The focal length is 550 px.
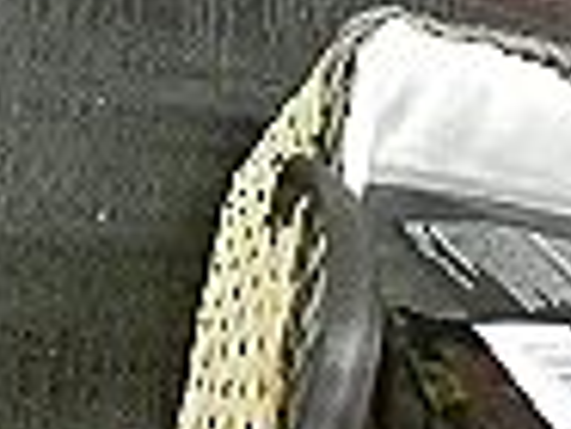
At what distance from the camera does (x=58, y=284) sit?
1.038 feet

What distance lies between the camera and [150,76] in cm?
38.0

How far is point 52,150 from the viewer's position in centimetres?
34.0

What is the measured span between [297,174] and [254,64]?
242 millimetres

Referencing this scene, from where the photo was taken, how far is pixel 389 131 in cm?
28.5

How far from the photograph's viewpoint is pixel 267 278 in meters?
0.23

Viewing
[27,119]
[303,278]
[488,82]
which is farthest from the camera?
[27,119]

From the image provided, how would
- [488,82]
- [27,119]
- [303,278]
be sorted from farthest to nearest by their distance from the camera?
1. [27,119]
2. [488,82]
3. [303,278]

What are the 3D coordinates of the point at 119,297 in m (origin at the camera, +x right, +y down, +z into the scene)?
(-0.101, 0.051, 0.327)

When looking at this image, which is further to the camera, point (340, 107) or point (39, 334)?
point (39, 334)

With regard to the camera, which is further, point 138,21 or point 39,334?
point 138,21

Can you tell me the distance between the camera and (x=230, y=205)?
13.36 inches

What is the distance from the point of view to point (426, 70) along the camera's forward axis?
0.25 m

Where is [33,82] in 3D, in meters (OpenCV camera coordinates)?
(-0.166, -0.087, 0.350)

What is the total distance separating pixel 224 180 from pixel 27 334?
0.16 metres

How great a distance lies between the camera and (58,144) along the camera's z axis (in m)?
0.34

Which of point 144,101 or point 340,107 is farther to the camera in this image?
point 144,101

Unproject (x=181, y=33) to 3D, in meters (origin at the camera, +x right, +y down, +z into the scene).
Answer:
(-0.076, -0.132, 0.398)

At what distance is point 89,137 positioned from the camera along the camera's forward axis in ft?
1.15

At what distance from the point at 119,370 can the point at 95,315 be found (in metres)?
0.04

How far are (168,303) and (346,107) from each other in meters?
0.18

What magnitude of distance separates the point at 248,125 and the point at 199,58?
0.06 m

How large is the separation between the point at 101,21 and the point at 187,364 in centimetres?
24.4
